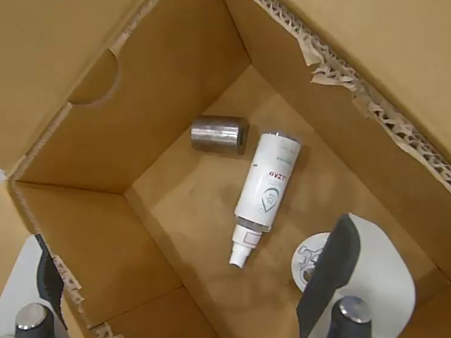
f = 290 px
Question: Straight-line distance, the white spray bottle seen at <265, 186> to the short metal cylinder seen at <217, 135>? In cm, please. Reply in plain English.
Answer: The segment joining the white spray bottle seen at <265, 186> and the short metal cylinder seen at <217, 135> has a length of 7.6 cm.

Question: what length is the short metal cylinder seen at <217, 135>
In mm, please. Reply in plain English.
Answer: The overall length of the short metal cylinder seen at <217, 135> works out to 61 mm.

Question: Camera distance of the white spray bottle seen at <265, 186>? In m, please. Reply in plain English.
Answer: The white spray bottle seen at <265, 186> lies at roughly 0.269 m from the camera.

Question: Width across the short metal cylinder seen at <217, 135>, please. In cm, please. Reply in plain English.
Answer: In reality, the short metal cylinder seen at <217, 135> is 3.8 cm wide.

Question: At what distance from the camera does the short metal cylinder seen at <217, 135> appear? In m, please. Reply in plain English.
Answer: The distance from the camera to the short metal cylinder seen at <217, 135> is 0.300 m.

